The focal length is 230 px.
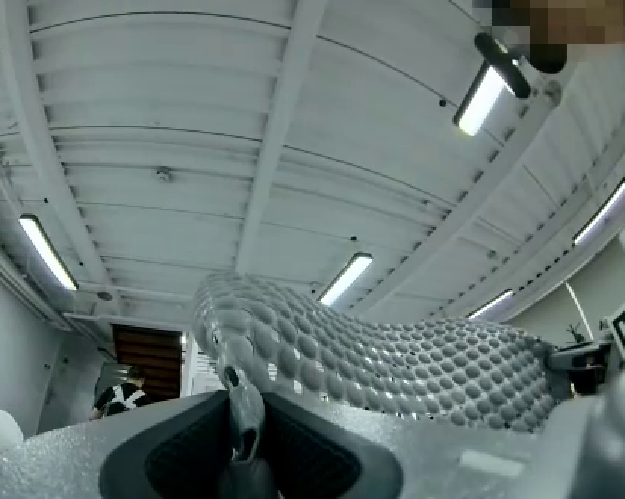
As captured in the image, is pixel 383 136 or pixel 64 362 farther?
pixel 64 362

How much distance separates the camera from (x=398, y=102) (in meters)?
1.430

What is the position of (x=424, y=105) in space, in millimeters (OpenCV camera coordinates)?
(802, -975, 1463)

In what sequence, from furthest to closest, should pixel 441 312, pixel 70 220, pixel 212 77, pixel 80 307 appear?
pixel 441 312 → pixel 80 307 → pixel 70 220 → pixel 212 77

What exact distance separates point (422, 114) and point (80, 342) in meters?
6.000

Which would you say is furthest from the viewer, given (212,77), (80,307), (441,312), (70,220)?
(441,312)

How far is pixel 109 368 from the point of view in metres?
2.091

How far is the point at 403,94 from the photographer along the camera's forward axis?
1.395 metres

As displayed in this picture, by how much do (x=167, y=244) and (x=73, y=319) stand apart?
2583 millimetres

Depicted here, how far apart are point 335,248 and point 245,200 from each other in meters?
1.046

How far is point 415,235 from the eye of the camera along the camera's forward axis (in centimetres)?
242.3

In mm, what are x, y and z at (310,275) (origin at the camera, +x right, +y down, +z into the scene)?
(-12, 305, 2682)

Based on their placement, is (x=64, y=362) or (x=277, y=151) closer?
(x=277, y=151)

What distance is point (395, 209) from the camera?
83.71 inches

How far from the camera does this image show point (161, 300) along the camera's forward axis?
2.580m

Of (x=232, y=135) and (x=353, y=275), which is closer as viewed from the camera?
(x=232, y=135)

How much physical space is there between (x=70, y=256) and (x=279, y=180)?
243.8 centimetres

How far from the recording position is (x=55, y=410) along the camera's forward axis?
5.488 feet

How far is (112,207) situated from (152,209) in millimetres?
379

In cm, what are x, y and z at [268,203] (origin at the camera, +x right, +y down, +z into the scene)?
(-34.4, -38.1, 183.6)

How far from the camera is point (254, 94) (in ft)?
4.012

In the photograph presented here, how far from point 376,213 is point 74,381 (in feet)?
18.502

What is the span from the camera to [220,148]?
4.656 feet
